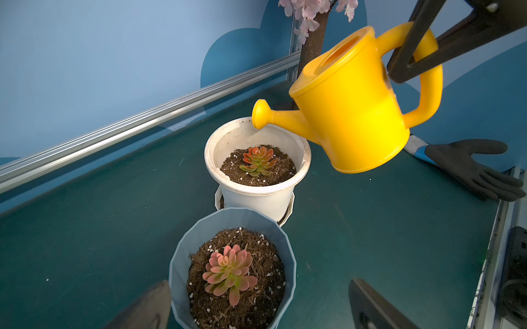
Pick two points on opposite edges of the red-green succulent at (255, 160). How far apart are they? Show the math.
Real size ≈ 5.1 cm
Opposite edges: (244, 157), (273, 166)
Size in pixels = √((273 - 244)² + (166 - 157)²) = 30 px
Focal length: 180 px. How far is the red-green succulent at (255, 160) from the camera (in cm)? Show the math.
Distance = focal length × real size / size in pixels = 180 × 5.1 / 30 = 30.6 cm
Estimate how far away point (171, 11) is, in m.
0.406
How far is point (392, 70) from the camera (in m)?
0.167
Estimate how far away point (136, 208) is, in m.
0.379
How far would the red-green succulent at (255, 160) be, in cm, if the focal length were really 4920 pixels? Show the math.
Distance = focal length × real size / size in pixels = 4920 × 5.1 / 30 = 836.4 cm
